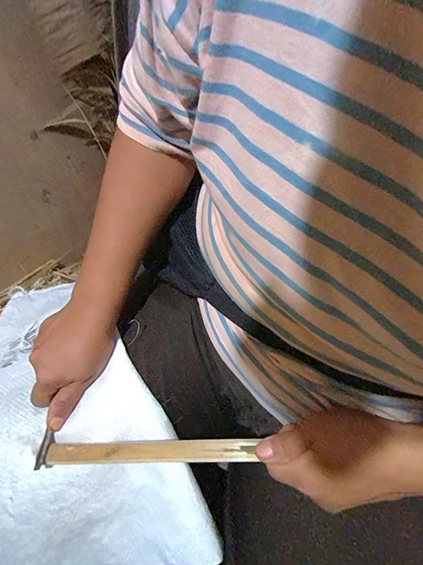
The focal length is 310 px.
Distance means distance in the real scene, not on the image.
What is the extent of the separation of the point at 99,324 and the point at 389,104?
29.4 cm

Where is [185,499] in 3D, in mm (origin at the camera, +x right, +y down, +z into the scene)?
(-27, 224, 316)

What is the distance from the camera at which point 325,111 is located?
147 mm

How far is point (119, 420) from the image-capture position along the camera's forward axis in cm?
31.9

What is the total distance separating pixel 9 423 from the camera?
1.055ft

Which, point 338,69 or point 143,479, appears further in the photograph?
point 143,479

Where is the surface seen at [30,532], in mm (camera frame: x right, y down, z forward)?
(-177, 244, 300)

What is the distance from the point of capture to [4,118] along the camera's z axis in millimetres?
647

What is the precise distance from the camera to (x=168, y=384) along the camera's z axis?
13.22 inches

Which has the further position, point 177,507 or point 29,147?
point 29,147

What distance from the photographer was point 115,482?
1.034 ft

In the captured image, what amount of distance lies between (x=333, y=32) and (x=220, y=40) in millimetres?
65

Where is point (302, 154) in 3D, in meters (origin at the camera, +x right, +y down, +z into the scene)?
(0.048, -0.067, 0.161)

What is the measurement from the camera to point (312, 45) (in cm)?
13.9

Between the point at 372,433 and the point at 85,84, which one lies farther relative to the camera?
the point at 85,84

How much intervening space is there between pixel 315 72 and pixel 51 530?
434 mm

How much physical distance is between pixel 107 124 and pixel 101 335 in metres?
0.775

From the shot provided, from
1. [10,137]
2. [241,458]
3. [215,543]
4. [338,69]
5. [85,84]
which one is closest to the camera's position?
[338,69]

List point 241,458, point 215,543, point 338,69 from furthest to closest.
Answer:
point 215,543 > point 241,458 > point 338,69

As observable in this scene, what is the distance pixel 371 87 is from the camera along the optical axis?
0.444 feet

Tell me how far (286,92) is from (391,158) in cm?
6.0

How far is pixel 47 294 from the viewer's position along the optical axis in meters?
0.527

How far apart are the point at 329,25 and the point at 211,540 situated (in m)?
0.415
